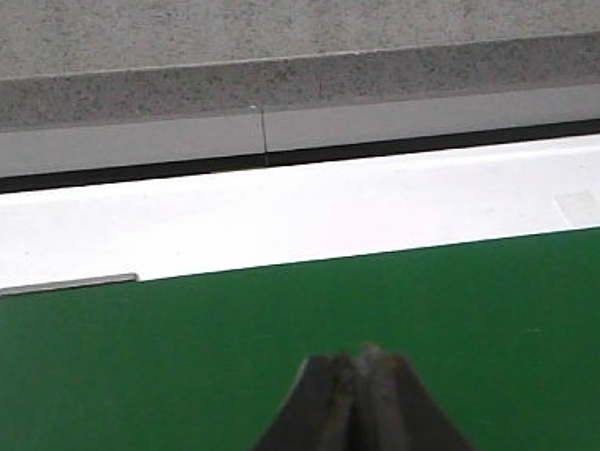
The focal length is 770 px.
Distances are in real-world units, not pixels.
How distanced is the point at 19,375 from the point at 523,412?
240 mm

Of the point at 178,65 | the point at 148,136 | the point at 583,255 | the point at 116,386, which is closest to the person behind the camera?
the point at 116,386

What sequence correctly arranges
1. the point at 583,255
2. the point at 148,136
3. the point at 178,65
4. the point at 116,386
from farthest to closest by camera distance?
the point at 148,136 → the point at 178,65 → the point at 583,255 → the point at 116,386

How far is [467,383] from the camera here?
0.360 metres

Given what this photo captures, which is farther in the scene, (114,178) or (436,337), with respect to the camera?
(114,178)

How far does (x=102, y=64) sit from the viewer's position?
1.879 feet

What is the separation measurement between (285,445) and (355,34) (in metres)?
0.534

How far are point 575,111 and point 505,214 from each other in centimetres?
12.6

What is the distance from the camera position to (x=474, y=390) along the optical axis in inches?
14.02

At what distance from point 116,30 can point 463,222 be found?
306 mm

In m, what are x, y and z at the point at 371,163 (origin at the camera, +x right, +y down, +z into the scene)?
(0.058, -0.050, 0.626)

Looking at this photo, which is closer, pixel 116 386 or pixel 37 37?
pixel 116 386

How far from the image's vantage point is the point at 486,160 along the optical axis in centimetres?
62.0

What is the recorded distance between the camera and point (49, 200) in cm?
61.5

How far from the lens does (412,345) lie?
38.2cm

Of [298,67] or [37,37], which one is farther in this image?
[37,37]

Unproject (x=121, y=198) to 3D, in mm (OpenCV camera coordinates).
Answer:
(-137, -21, 611)

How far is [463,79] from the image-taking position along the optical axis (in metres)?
0.588

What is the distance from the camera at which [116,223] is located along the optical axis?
23.10 inches

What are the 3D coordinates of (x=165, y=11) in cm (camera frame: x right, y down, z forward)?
(-10.8, -17.3, 64.0)

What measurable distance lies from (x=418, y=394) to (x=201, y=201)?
0.514m

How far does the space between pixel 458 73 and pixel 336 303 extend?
25.6 cm

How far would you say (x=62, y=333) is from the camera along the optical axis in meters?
0.408
